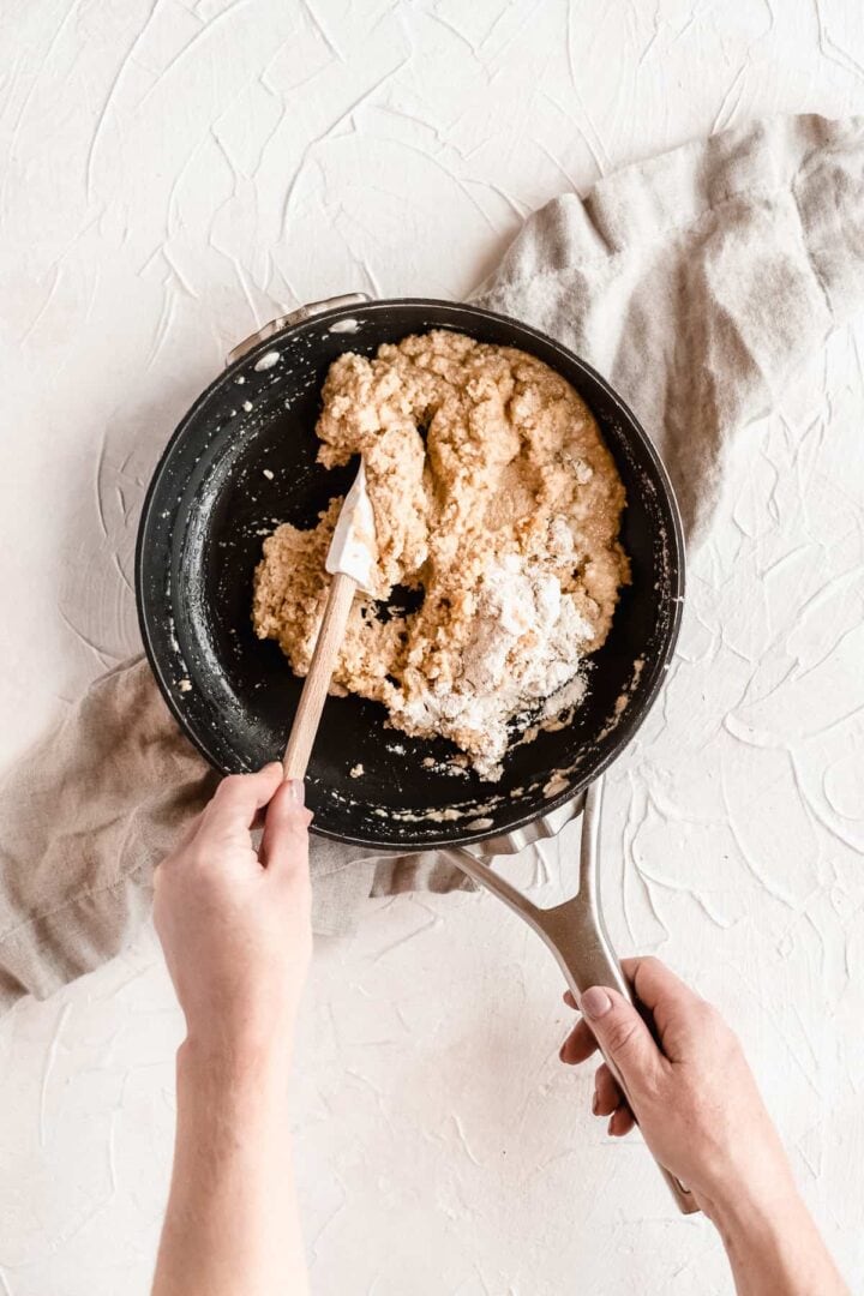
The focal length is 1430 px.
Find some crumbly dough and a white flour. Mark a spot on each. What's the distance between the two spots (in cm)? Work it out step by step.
Crumbly dough: at (459, 539), depth ≈ 68.2 cm
White flour: at (509, 661), depth ≈ 68.4 cm
Offset in the image plane ≈ 6.3 cm
Depth offset = 68.4 − 68.2 = 0.2 cm
Distance = √(offset in the image plane² + depth offset²) = √(6.3² + 0.2²) = 6.3 cm
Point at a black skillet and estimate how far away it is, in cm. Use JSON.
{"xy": [259, 690], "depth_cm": 72.0}
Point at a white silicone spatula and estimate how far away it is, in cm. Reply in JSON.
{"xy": [335, 621], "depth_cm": 66.0}
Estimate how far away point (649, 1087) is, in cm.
66.9
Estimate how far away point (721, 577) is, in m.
0.74
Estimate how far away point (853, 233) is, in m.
0.70
